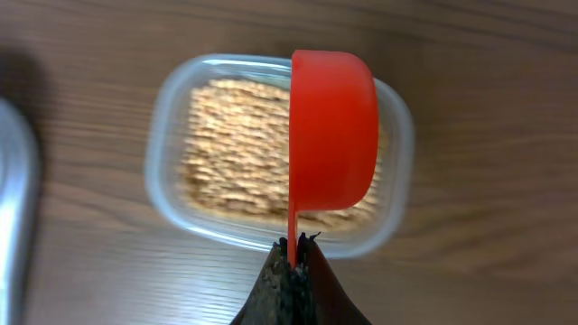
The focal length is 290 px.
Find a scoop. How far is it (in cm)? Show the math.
Location: (334, 116)
Opposite edges: (289, 158), (376, 159)
Size in pixels = sqrt((376 - 289)**2 + (159 - 158)**2) = 87 px
True size ~ 2.9 cm
Depth = focal length * true size / size in pixels = 290 * 2.9 / 87 = 9.7 cm
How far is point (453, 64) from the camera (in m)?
0.254
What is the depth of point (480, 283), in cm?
24.3
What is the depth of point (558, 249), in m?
0.243
